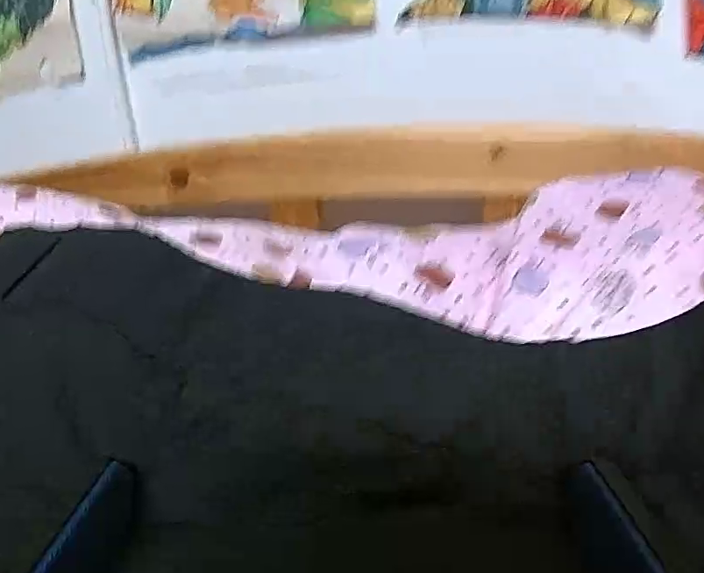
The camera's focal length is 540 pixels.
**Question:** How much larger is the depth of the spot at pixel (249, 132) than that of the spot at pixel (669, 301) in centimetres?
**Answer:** 31.3

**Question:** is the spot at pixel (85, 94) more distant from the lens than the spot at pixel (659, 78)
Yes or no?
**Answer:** Yes

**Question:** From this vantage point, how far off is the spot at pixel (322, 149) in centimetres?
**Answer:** 43.2

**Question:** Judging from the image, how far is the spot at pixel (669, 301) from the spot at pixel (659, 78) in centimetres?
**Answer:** 31.3

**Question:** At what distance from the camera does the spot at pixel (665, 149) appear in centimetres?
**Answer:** 36.5

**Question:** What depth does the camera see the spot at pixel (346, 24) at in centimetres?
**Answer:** 43.6

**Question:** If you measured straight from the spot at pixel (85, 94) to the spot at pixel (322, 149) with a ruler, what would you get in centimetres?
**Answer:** 29.3

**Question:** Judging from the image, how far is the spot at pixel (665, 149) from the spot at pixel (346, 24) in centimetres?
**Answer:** 28.6

